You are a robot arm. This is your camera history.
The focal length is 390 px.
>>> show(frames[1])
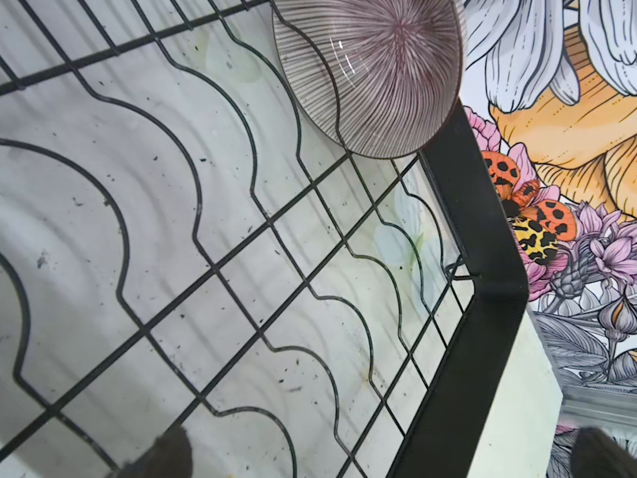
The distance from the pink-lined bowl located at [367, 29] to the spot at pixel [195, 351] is 7 inches.
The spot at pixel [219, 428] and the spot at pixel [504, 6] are 14 inches apart.
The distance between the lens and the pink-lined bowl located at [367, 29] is 9 inches.
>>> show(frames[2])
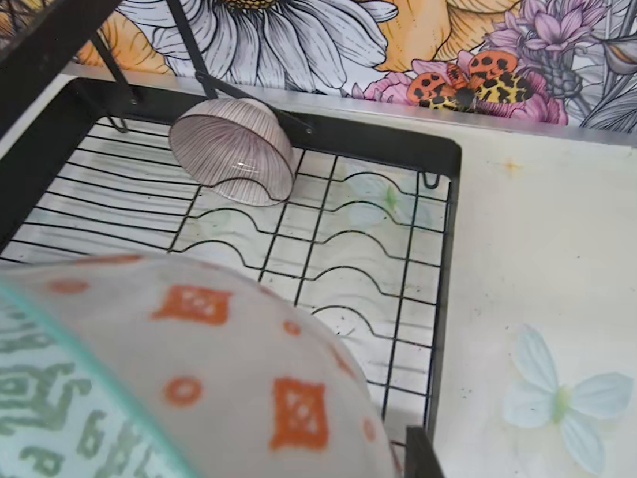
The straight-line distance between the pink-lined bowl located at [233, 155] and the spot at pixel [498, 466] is 14 inches.
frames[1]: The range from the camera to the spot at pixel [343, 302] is 10 inches.
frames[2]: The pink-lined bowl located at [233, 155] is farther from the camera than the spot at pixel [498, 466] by 5 inches.
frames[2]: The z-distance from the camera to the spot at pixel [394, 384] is 12 inches.
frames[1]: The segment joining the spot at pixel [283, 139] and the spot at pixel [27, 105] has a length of 4 inches.
